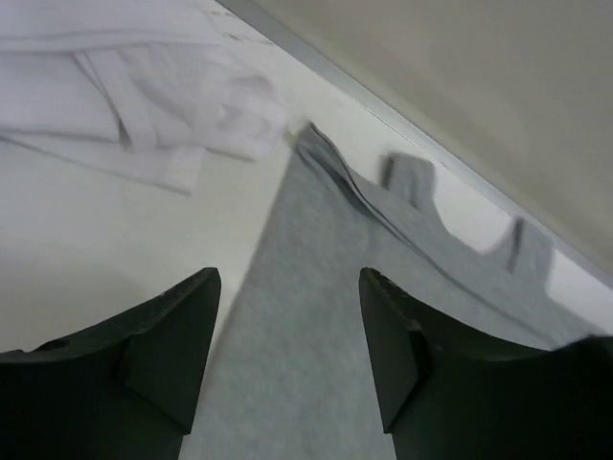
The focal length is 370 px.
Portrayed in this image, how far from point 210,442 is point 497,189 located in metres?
0.350

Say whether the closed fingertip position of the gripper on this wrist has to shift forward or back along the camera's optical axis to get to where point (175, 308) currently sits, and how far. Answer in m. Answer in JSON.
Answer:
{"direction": "back", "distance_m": 0.050}

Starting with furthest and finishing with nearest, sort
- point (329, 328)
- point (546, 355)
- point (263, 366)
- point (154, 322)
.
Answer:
point (329, 328) → point (263, 366) → point (154, 322) → point (546, 355)

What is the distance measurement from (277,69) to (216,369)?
9.25 inches

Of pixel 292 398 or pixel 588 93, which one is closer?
pixel 292 398

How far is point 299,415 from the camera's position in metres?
0.253

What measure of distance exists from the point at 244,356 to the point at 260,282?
5.0cm

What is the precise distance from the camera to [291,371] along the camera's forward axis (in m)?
0.258

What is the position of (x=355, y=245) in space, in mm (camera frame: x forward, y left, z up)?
(299, -45, -8)

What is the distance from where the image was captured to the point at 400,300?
10.3 cm

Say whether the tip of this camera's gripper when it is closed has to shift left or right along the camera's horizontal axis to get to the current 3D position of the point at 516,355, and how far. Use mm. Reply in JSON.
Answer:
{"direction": "right", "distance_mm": 40}

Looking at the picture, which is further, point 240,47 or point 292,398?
point 240,47

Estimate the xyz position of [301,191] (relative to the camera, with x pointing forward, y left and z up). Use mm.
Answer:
(291, -1, 34)

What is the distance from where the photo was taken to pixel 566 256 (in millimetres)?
405

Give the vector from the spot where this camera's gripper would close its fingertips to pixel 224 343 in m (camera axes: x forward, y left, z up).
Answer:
(0.095, 0.044, -0.054)

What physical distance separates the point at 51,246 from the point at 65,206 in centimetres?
2.6

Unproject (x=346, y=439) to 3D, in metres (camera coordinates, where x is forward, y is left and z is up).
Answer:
(0.263, -0.033, -0.144)

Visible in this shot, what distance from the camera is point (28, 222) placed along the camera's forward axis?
216 millimetres

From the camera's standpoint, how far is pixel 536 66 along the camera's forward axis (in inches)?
11.06

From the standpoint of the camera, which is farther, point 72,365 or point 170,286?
point 170,286

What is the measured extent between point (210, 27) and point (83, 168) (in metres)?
0.126

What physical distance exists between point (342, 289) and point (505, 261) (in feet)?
0.613

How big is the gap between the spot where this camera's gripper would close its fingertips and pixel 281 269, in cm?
12.2

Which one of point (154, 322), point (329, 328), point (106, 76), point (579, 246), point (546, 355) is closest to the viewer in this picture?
point (546, 355)

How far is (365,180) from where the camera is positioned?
31.8 cm

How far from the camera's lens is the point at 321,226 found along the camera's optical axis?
291 millimetres

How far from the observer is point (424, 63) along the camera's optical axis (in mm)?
319
